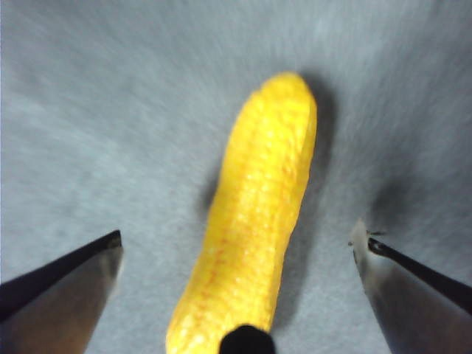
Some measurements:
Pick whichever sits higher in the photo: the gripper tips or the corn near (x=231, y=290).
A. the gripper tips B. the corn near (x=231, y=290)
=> A
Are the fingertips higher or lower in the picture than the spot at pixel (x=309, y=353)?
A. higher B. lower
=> A
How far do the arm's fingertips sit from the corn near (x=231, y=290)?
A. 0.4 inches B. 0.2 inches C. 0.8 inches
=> C
